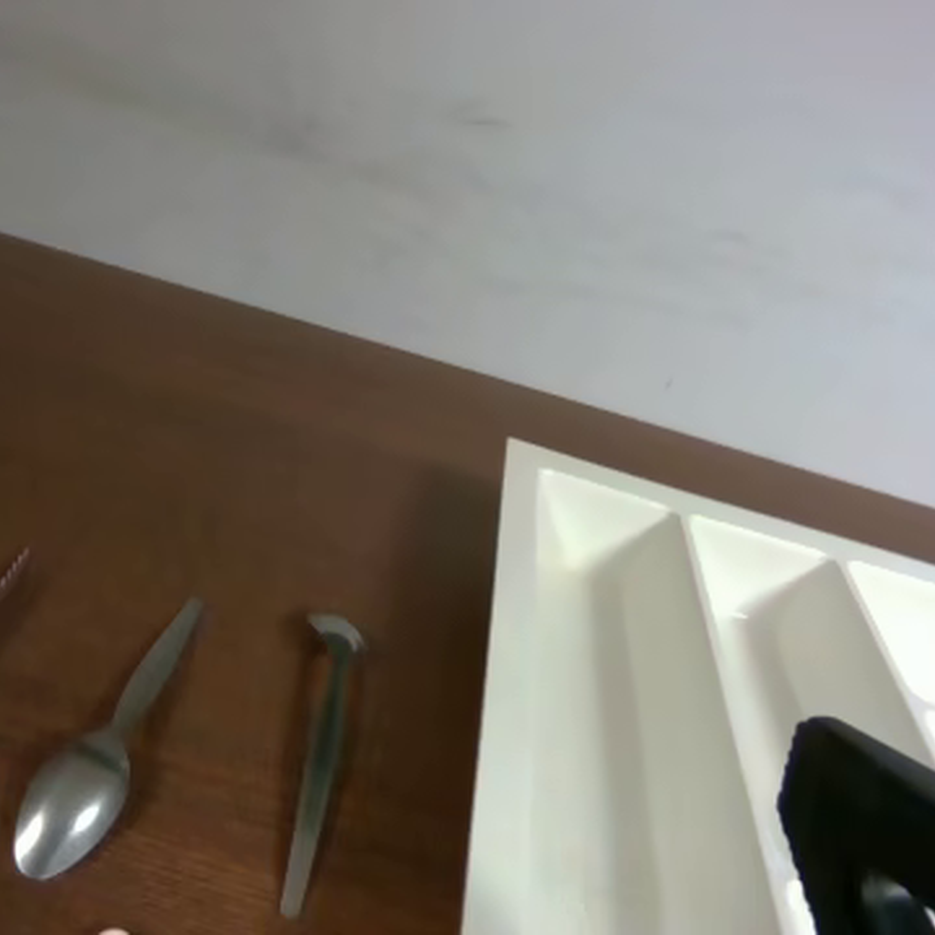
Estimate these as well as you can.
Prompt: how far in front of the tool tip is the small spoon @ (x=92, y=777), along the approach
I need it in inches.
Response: 4.8

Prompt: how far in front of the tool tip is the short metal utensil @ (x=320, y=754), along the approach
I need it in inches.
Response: 6.1

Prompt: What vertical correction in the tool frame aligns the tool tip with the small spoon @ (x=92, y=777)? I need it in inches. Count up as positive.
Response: -5.1

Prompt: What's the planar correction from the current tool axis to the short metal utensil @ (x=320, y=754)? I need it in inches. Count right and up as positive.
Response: -1.0, -6.0

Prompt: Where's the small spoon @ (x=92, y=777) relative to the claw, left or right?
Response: left

